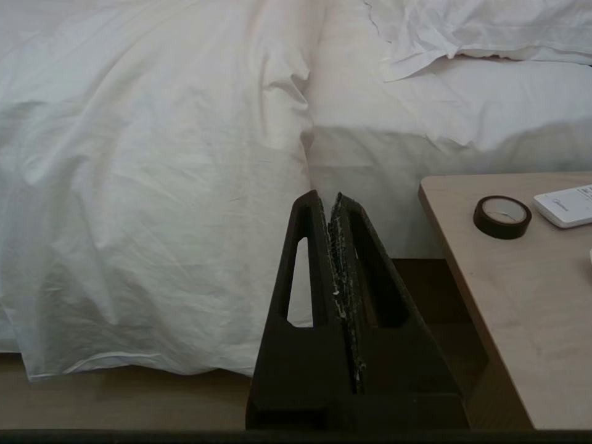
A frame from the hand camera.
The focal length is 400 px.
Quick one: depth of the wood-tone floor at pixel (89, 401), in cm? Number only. 79.2
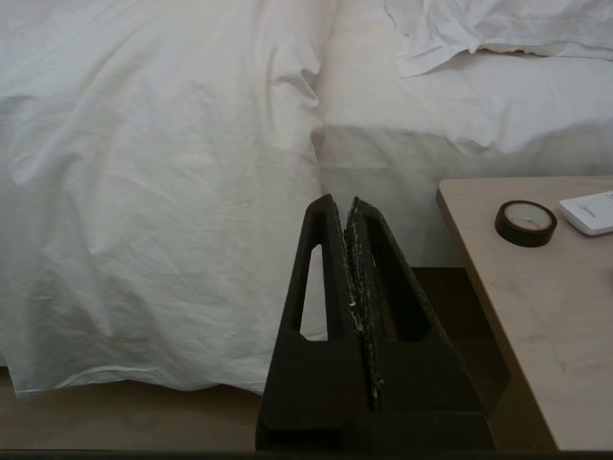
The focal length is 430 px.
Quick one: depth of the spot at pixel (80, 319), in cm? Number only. 51.9
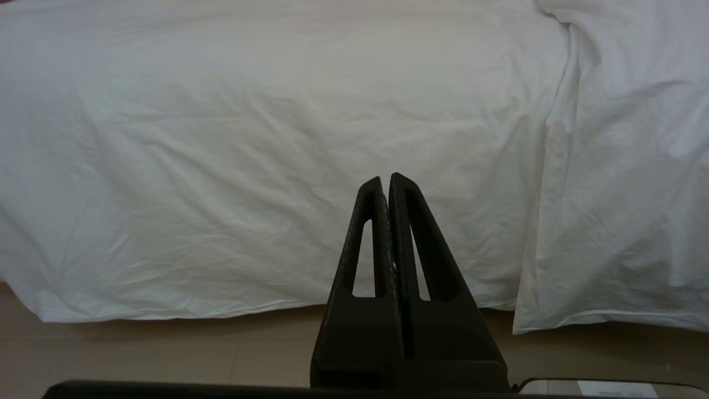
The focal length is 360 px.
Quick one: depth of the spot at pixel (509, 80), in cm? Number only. 51.5
